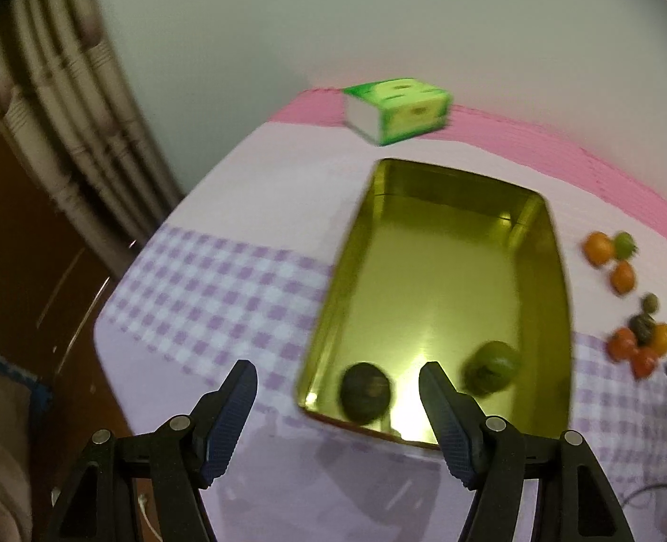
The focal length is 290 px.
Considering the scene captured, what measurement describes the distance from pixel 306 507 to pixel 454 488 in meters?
0.102

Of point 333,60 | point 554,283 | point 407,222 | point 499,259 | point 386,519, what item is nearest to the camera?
point 386,519

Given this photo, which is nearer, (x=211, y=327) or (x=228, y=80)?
(x=211, y=327)

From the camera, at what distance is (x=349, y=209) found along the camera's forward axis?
0.296 meters

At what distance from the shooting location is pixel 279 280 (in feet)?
0.830

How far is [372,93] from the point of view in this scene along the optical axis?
33.9 cm

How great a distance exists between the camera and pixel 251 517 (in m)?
0.145

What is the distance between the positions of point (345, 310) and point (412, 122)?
28.6 centimetres

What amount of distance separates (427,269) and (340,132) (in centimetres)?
26.4

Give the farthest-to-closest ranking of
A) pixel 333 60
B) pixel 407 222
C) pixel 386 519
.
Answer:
pixel 333 60, pixel 407 222, pixel 386 519

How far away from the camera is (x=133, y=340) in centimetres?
23.4

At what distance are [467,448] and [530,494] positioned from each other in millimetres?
167

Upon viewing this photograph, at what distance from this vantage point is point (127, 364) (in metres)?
0.219

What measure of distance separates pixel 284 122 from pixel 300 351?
1.256ft

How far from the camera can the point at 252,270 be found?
0.864ft

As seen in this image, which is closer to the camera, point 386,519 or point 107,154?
point 386,519

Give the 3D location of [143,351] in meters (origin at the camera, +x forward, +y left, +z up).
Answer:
(0.226, 0.182, -0.074)

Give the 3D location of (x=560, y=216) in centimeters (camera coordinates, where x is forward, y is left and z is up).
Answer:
(27.4, -27.8, 7.1)

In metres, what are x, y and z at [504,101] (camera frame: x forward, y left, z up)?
(0.390, -0.303, 0.308)

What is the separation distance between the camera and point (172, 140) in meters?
0.814

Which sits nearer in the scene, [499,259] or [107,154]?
[499,259]

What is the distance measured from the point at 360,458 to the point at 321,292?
134 mm

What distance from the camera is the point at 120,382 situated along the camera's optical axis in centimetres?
20.9
